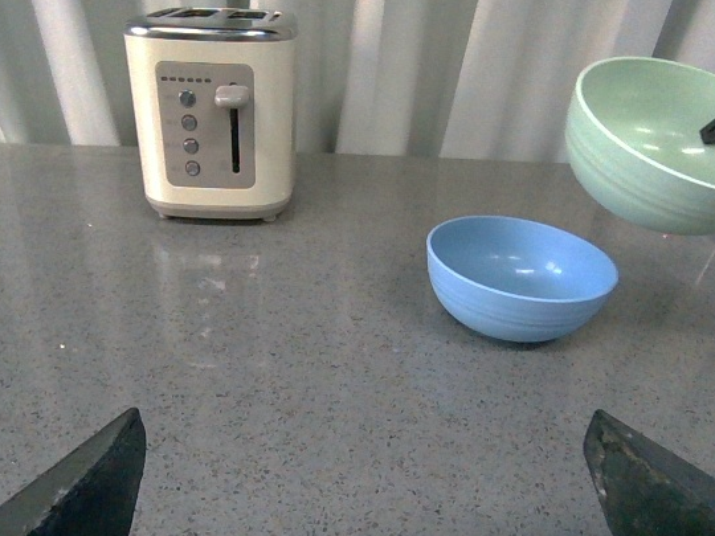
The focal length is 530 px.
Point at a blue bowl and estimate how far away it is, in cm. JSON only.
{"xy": [518, 279], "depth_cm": 43.5}
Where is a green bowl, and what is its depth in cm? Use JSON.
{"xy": [638, 111], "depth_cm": 39.1}
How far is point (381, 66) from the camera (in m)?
0.71
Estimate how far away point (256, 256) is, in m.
0.49
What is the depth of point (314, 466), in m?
0.28
